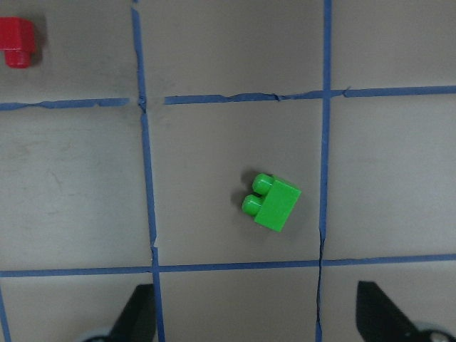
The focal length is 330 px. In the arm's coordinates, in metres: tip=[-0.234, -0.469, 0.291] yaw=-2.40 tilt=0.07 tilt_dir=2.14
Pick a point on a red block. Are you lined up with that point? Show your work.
Red block: pixel (16, 30)
Going straight down, the gripper lands at: (241, 179)
Offset right in the picture: about -0.260 m
Offset up in the picture: about 0.191 m
Picture right, in the arm's axes = (cos(yaw), sin(yaw)) = (cos(-2.40), sin(-2.40)) = (-0.737, -0.675)
Picture up, in the arm's axes = (-sin(yaw), cos(yaw)) = (0.675, -0.737)
Move = offset right * picture right + offset up * picture up = -0.260 * (-0.737, -0.675) + 0.191 * (0.675, -0.737) = (0.321, 0.035) m
Target = tip + move = (-0.234, -0.469) + (0.321, 0.035) = (0.087, -0.434) m
Distance to move = sqrt(0.321^2 + 0.035^2) = 0.323 m
Lined up (within 0.02 m)? 0.323 >= 0.02, so no
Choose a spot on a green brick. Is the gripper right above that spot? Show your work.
Green brick: pixel (271, 206)
Going straight down, the gripper lands at: (241, 179)
Offset right in the picture: about 0.038 m
Offset up in the picture: about -0.031 m
Picture right, in the arm's axes = (cos(yaw), sin(yaw)) = (cos(-2.40), sin(-2.40)) = (-0.737, -0.675)
Picture up, in the arm's axes = (-sin(yaw), cos(yaw)) = (0.675, -0.737)
Move = offset right * picture right + offset up * picture up = 0.038 * (-0.737, -0.675) + (-0.031) * (0.675, -0.737) = (-0.049, -0.003) m
Target = tip + move = (-0.234, -0.469) + (-0.049, -0.003) = (-0.283, -0.472) m
Distance to move = sqrt((-0.049)^2 + (-0.003)^2) = 0.049 m
Lined up (within 0.02 m)? 0.049 >= 0.02, so no
